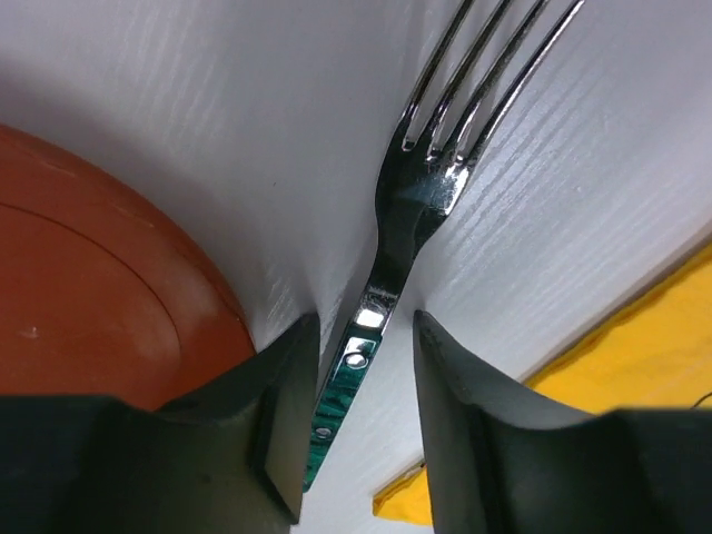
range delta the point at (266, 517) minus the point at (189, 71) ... -2.3 cm
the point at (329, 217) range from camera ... 12.5 cm
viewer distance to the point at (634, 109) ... 10.7 cm
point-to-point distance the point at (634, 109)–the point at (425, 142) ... 5.2 cm
